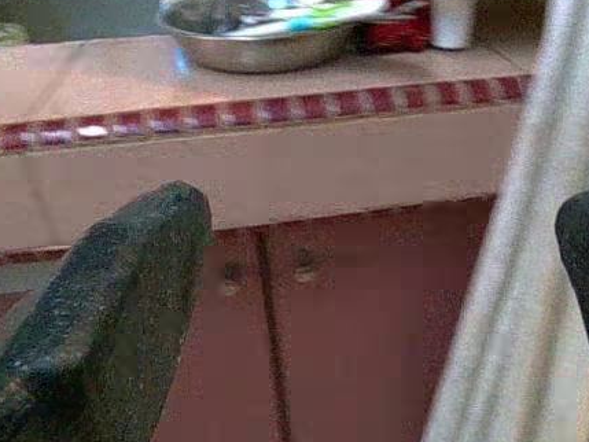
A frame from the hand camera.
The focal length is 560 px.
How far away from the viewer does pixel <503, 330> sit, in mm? It's roughly 362 mm from the lens.
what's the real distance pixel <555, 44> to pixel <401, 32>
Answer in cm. About 10.7 cm, straight-line.
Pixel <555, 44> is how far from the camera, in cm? Depth: 27.2 cm.
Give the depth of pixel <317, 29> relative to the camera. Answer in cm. Maybe 31.2 cm.
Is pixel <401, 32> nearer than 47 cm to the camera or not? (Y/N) Y
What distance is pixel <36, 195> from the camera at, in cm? Its depth is about 31.3 cm.
